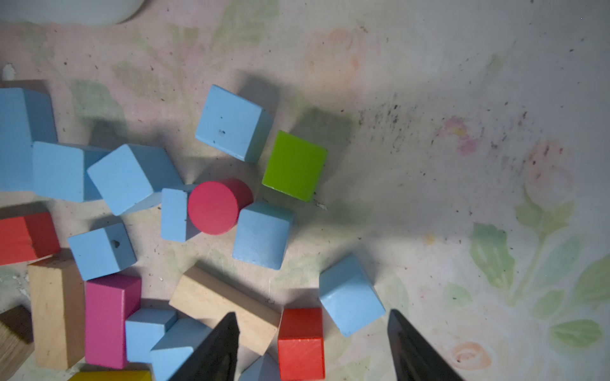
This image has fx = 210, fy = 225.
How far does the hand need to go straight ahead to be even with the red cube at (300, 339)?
2.1 cm

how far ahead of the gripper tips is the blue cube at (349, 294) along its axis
2.9 cm

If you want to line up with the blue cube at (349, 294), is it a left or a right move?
right

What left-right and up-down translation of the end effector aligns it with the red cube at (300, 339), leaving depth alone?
left 0.5 cm, down 4.7 cm

